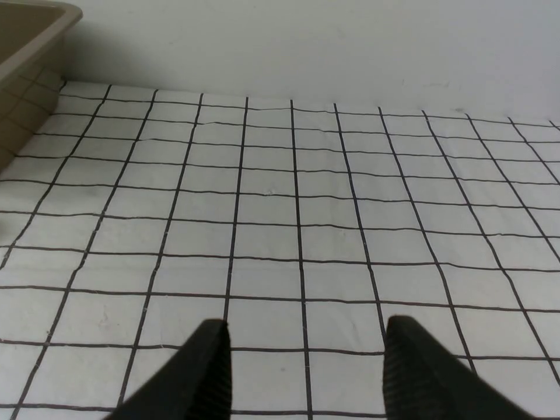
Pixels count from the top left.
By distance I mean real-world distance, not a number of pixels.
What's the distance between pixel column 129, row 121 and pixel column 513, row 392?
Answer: They're about 40.4 centimeters apart.
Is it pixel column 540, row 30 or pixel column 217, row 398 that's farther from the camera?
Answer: Pixel column 540, row 30 is further away.
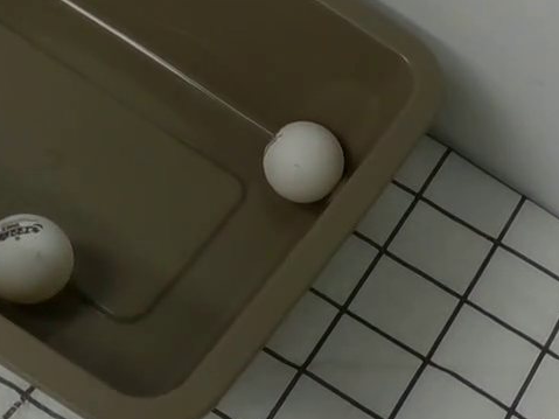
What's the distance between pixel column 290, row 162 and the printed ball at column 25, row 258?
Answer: They're about 13.3 centimeters apart.
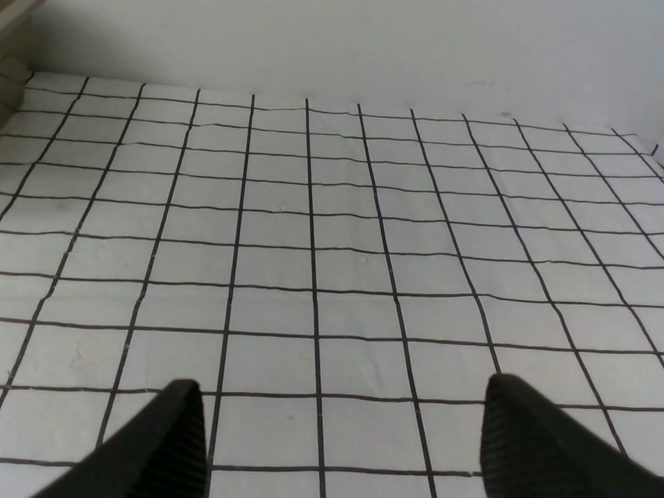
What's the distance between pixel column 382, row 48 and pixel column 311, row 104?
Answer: They're about 7.9 centimeters apart.
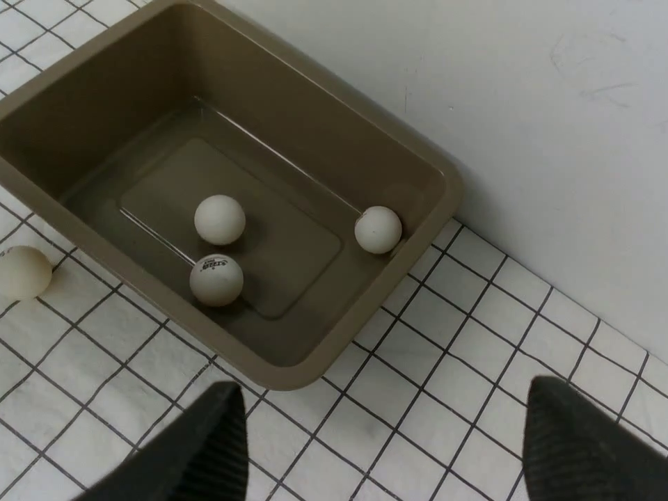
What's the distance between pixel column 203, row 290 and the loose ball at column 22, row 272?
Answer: They're about 13.0 centimeters apart.
